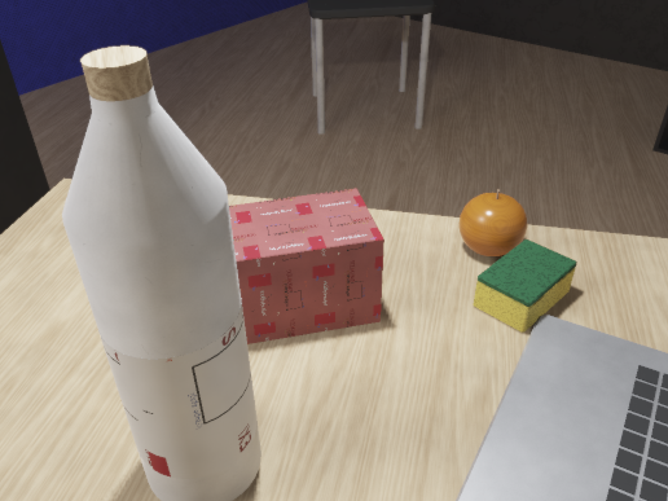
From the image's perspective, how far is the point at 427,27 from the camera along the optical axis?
2.18m

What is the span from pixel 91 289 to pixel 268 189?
5.718 feet

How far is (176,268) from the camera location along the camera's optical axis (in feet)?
1.02

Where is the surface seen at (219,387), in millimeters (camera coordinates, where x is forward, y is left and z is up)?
(374, 71, -84)

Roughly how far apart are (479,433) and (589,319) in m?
0.18

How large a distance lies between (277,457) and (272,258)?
0.526 ft

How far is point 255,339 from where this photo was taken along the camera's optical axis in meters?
0.57

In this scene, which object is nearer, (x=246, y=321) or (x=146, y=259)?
(x=146, y=259)

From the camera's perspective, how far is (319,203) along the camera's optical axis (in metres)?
0.58

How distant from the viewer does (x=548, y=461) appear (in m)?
0.45

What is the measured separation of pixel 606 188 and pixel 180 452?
1.94 meters

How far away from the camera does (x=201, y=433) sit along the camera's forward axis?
385 mm

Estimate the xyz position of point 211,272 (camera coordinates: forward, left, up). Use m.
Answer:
(0.329, 0.066, -0.012)

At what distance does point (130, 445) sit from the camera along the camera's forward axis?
18.79 inches

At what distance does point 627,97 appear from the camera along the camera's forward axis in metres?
2.62

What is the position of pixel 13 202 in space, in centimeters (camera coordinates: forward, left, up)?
(159.0, 84.7, 12.6)

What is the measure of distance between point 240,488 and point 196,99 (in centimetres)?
246.7

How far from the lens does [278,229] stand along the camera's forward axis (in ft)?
1.79

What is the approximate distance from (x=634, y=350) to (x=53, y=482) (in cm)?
48.8
